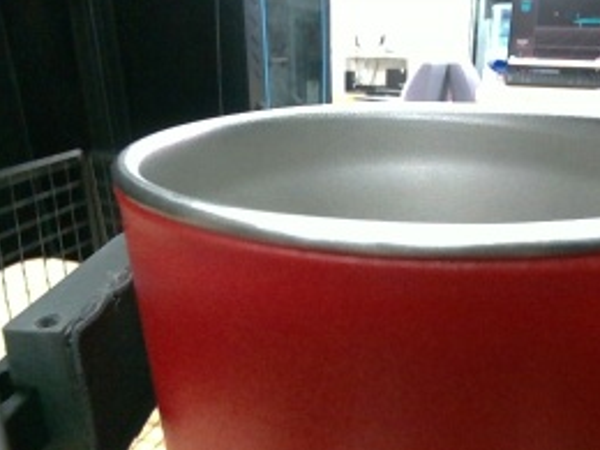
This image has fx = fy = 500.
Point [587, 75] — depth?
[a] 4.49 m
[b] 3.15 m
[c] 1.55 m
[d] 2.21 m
[c]
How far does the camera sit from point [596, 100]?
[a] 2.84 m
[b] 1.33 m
[b]
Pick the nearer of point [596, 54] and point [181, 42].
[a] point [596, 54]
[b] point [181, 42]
[b]
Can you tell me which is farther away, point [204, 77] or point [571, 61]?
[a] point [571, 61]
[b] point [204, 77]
[a]
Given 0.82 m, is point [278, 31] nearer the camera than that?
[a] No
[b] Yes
[a]
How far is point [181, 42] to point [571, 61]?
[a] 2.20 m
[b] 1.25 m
[b]
